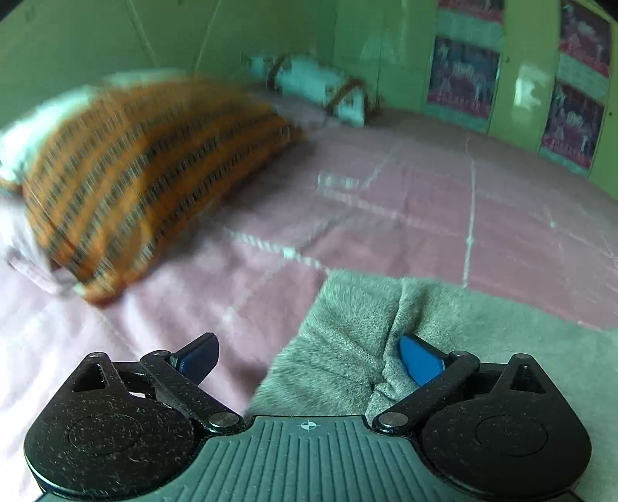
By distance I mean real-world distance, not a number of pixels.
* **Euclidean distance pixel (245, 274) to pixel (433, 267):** 167 millimeters
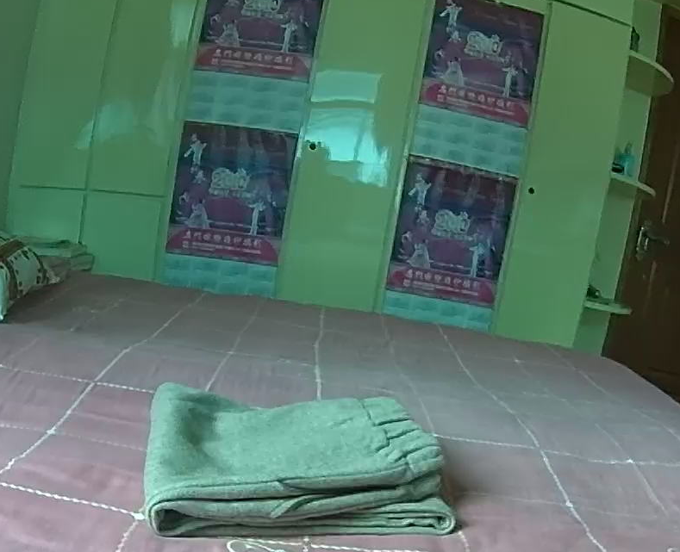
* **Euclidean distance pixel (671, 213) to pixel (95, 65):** 2390 millimeters
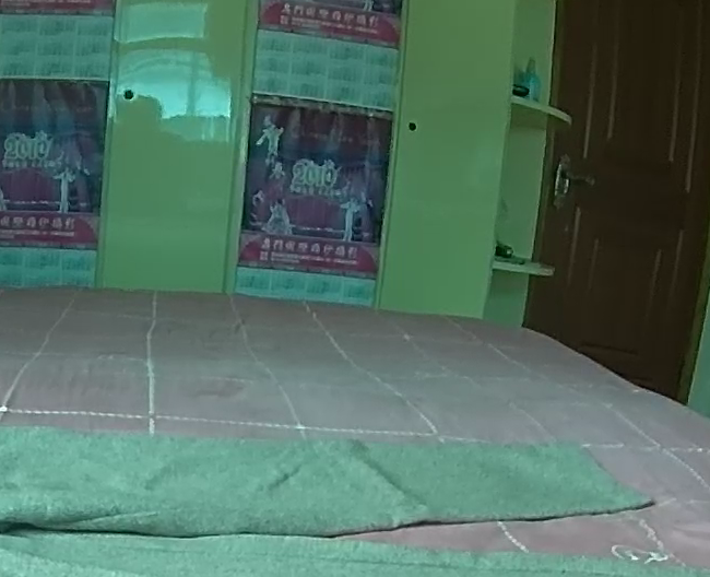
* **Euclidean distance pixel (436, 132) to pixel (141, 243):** 842 millimeters
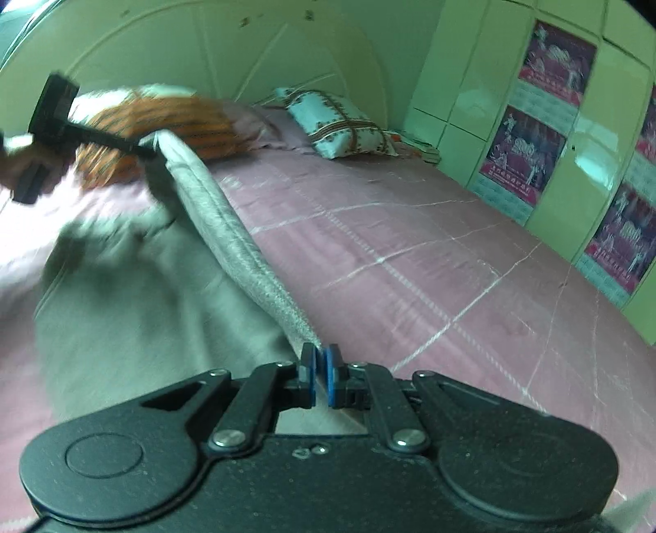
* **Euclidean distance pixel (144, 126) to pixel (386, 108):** 1460 millimeters
